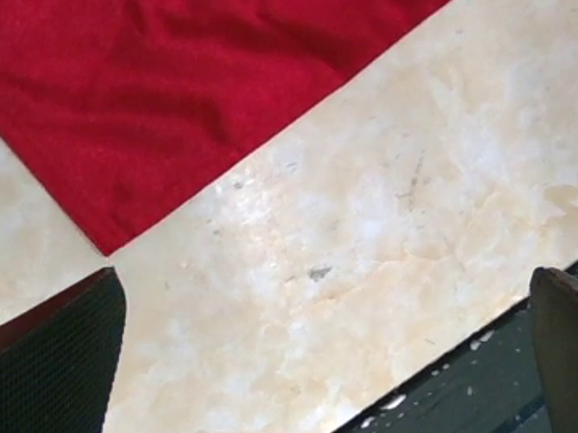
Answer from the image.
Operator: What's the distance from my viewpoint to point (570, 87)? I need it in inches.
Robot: ~15.4 inches
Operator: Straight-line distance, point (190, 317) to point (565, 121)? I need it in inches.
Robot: ~9.5 inches
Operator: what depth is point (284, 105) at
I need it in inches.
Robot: ~12.1 inches
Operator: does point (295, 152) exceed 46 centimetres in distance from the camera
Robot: no
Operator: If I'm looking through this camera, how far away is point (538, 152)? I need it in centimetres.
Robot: ~38.6 centimetres
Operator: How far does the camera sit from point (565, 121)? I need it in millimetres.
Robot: ~393 millimetres
